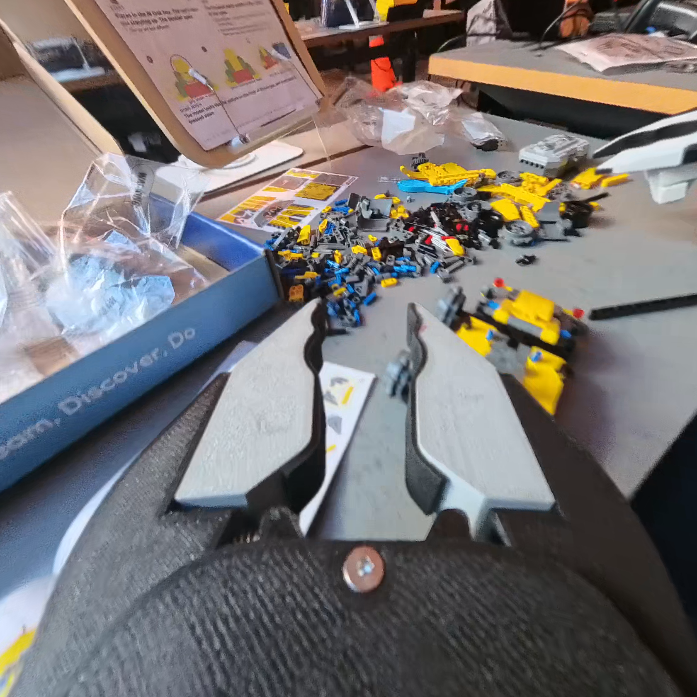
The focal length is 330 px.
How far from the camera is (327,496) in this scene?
8.31 inches

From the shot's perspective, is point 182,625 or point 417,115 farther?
point 417,115

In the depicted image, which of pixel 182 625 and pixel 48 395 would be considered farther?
pixel 48 395

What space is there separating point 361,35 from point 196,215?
6.040 ft

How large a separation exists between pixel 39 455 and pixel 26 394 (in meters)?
0.05

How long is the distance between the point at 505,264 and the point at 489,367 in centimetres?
29.5

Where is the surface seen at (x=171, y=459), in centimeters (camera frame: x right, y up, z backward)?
(-3.6, -2.3, -7.3)

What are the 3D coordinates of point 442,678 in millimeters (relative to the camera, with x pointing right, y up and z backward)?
(12, -40, -41)

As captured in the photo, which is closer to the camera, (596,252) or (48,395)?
(48,395)

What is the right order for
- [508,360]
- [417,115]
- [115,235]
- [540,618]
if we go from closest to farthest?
1. [540,618]
2. [508,360]
3. [115,235]
4. [417,115]

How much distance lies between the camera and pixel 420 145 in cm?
54.4

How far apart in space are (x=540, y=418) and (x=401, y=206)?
1.334 ft

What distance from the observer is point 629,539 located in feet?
0.18

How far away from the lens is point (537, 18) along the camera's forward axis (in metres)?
0.74

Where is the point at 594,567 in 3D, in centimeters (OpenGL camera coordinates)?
(4.0, -3.5, -5.2)

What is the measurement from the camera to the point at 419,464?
7.1 centimetres

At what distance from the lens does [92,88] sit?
51.37 inches

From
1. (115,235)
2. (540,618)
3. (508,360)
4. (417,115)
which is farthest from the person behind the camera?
(417,115)

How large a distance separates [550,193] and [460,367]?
0.45m

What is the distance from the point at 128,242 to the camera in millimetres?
323

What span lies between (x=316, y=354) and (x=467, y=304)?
0.23 metres

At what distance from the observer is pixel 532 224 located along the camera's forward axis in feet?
1.20

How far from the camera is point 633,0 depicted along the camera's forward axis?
2.57 metres
